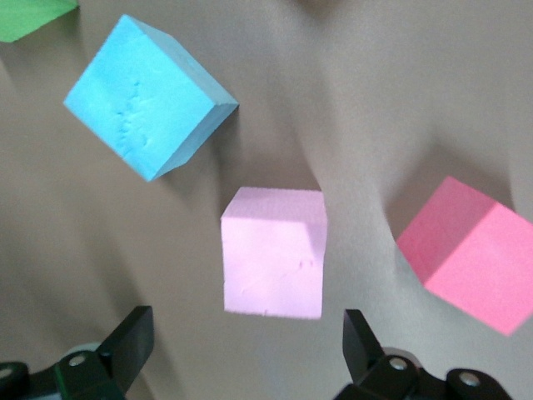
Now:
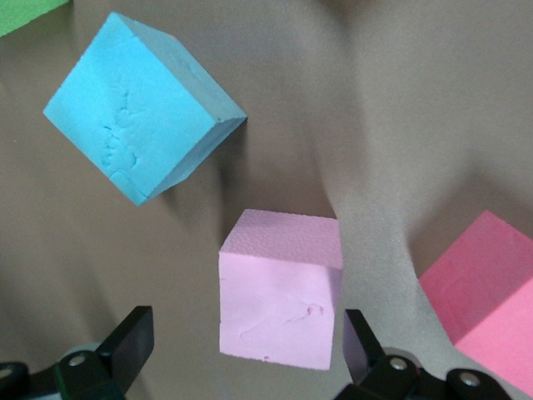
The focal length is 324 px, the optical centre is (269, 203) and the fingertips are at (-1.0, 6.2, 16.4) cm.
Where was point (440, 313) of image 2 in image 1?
[413, 265]
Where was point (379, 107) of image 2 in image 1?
[352, 90]
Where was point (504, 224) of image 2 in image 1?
[462, 185]
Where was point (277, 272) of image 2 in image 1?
[272, 232]
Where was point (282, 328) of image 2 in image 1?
[279, 283]
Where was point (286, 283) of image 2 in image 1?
[281, 242]
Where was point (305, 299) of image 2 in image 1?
[297, 255]
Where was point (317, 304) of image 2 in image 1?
[308, 258]
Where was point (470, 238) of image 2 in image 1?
[436, 200]
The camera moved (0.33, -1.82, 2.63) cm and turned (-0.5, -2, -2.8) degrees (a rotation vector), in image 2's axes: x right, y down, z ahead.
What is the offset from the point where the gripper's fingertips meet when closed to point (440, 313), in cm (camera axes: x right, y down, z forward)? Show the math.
Match in image 1: (413, 265)
Lens distortion: small
Corrected for the turn = (413, 265) rotated by (0.5, 2, 2.8) degrees = (423, 270)
Shift in y = 270 − 313 = -43 px
Pixels from centre = 270 − 203 = 67 px
Depth = (focal length × move down − pixels from centre × move ahead) / shift = (324 × (-1.82) − 67 × 2.63) / (-43) = (-589.68 − 176.21) / (-43) = -765.89 / (-43) = 17.8 cm
Right of the camera = (x − centre x) × depth / focal length = (440 − 269) × 17.8 / 324 = 9.4 cm
Down from the camera = (y − centre y) × depth / focal length = (313 − 203) × 17.8 / 324 = 6.0 cm
From the fingertips = (right, down, depth) − fingertips = (9.4, 6.0, 17.8) − (-1.0, 6.2, 16.4) = (10.4, -0.2, 1.4) cm
Between the fingers? no
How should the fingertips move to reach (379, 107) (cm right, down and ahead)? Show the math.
Match in image 1: (352, 90)
Lens distortion: small
Corrected for the turn = (352, 90) rotated by (0.5, 2, 2.8) degrees = (370, 90)
Shift in y = 90 − 107 = -17 px
Pixels from centre = 90 − 203 = -113 px
Depth = (focal length × move down − pixels from centre × move ahead) / shift = (324 × (-1.82) − (-113) × 2.63) / (-17) = (-589.68 − (-297.19)) / (-17) = -292.49 / (-17) = 17.2 cm
Right of the camera = (x − centre x) × depth / focal length = (379 − 269) × 17.2 / 324 = 5.8 cm
Down from the camera = (y − centre y) × depth / focal length = (107 − 203) × 17.2 / 324 = -5.1 cm
From the fingertips = (right, down, depth) − fingertips = (5.8, -5.1, 17.2) − (-1.0, 6.2, 16.4) = (6.8, -11.3, 0.8) cm
Between the fingers? no
